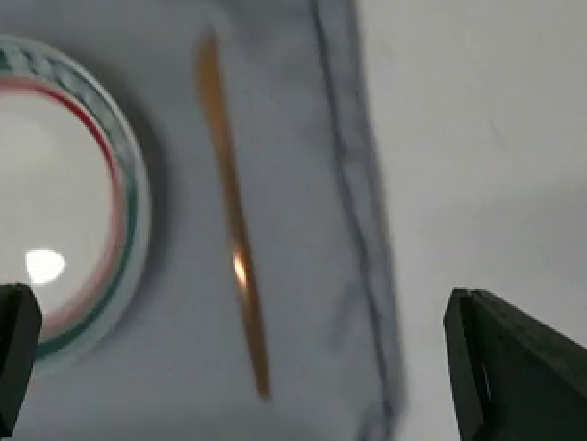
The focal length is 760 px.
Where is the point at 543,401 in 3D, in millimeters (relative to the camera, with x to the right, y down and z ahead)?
(34, 25, 105)

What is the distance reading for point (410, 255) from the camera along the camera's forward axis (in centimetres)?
41.0

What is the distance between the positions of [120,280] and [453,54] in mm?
226

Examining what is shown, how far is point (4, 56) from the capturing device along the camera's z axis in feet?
1.486

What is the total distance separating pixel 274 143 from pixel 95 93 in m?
0.113

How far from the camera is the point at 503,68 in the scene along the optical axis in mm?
396

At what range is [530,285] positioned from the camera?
1.297 ft

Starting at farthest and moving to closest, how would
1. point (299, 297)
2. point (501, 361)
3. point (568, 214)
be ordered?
point (299, 297)
point (568, 214)
point (501, 361)

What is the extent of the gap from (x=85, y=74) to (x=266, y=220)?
0.137 m

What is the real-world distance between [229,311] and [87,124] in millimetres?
140

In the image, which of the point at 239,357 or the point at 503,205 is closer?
the point at 503,205

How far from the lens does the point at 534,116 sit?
393mm

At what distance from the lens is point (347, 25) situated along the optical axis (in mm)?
412

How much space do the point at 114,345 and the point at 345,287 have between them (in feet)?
0.475

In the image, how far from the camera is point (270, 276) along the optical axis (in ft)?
1.393

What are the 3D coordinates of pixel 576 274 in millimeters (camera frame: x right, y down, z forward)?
(144, 27, 390)

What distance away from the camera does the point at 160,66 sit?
1.437ft

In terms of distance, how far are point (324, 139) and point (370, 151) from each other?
26 millimetres

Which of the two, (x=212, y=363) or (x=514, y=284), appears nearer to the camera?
(x=514, y=284)

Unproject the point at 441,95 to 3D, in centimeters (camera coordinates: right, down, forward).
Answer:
(7.9, -6.7, 40.4)

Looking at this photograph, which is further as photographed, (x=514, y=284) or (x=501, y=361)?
(x=514, y=284)

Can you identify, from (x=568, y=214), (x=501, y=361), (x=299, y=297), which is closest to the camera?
(x=501, y=361)

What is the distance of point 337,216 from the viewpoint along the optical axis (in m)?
0.413
